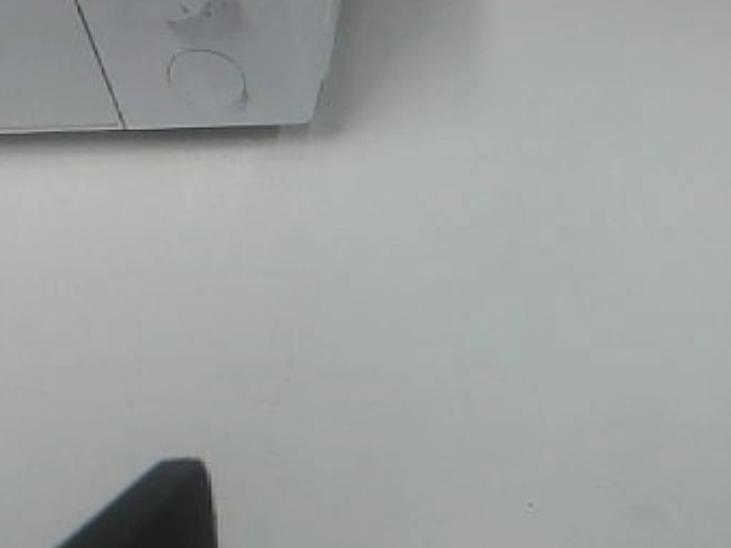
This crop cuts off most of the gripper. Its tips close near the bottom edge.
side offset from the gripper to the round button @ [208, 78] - Left 4.7 in.
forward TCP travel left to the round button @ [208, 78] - 15.3 in.
